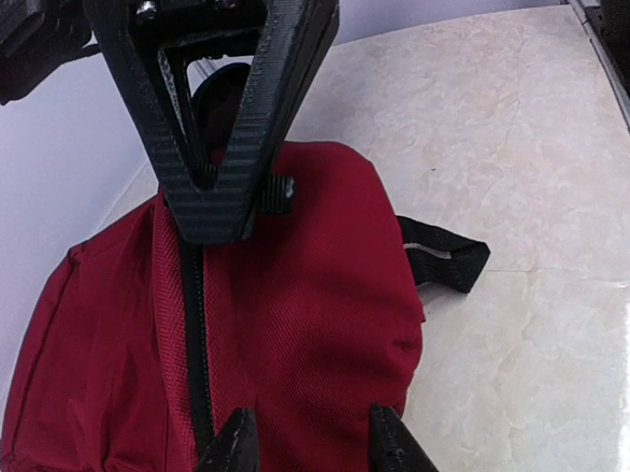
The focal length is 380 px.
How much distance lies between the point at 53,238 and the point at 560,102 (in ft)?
2.324

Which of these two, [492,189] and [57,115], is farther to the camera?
[57,115]

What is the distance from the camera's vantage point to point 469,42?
0.411 metres

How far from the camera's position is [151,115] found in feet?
0.296

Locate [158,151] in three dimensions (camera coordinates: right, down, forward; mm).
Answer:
(-42, -23, 94)

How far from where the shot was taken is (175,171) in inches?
3.74

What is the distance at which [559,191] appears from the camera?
22.8 cm

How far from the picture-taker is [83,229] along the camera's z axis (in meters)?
0.571

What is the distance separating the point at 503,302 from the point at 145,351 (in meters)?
0.225

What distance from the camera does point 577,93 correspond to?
27.5 centimetres

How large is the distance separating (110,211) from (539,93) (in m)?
0.666

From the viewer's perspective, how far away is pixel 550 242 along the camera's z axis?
8.28 inches

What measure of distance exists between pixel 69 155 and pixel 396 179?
54.6 centimetres

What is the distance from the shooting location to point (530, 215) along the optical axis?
230mm

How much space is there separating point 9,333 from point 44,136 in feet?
1.076

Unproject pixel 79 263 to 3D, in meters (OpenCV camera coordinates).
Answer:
(-0.272, 0.032, 0.380)

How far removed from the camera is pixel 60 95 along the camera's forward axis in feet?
1.714

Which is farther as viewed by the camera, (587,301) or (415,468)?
(587,301)

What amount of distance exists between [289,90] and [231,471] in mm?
87

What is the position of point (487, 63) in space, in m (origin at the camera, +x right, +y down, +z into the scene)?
(0.192, -0.190, 0.362)

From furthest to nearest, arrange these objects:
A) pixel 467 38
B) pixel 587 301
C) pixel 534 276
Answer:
pixel 467 38
pixel 534 276
pixel 587 301

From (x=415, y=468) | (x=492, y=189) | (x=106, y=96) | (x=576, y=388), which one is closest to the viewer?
(x=415, y=468)

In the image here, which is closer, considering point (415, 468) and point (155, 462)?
point (415, 468)
